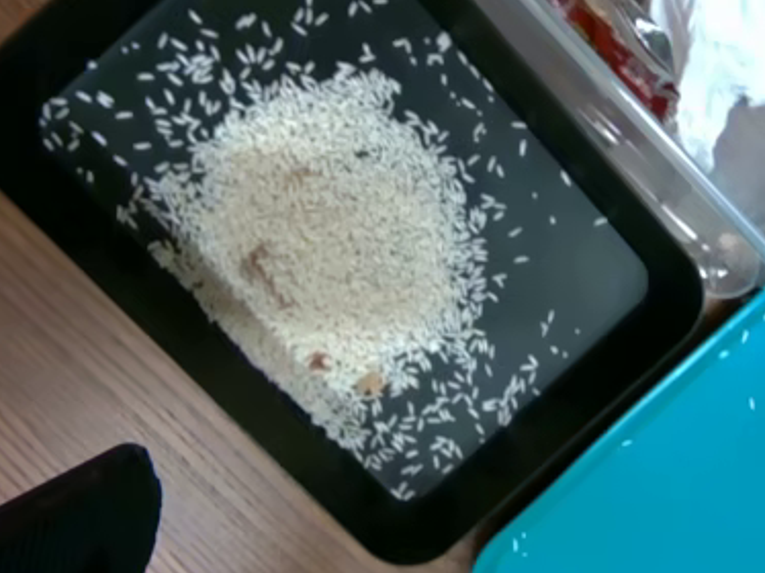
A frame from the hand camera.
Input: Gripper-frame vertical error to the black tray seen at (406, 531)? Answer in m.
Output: Down: 0.184 m
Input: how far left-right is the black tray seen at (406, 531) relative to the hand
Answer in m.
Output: Left: 0.034 m
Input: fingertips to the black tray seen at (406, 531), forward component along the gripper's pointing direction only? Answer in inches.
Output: 5.9 in
